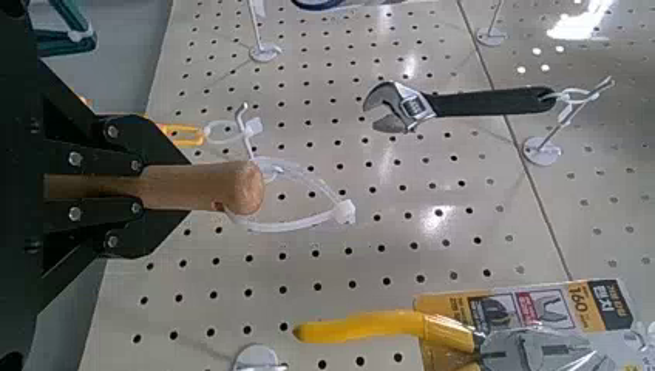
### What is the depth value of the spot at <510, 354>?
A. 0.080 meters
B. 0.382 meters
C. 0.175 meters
C

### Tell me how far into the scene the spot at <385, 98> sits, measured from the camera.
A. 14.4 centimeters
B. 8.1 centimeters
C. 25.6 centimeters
C

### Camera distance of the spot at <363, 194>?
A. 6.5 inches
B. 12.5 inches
B

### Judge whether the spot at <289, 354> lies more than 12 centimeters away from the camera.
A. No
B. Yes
B

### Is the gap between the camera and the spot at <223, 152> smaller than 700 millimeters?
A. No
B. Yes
B

